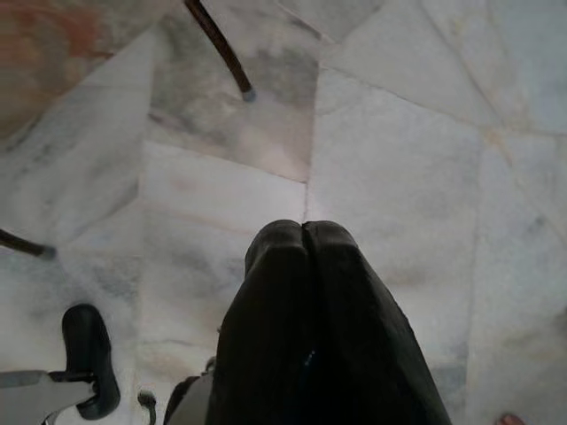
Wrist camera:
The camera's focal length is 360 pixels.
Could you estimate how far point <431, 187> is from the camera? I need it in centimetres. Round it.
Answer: 67 cm.
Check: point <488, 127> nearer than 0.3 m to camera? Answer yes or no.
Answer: No.
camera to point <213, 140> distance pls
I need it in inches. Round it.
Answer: 26 in.
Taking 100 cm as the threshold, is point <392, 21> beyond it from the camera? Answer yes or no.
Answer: No.
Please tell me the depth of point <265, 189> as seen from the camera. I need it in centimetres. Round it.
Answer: 65 cm.
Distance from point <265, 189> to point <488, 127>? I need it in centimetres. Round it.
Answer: 44 cm.
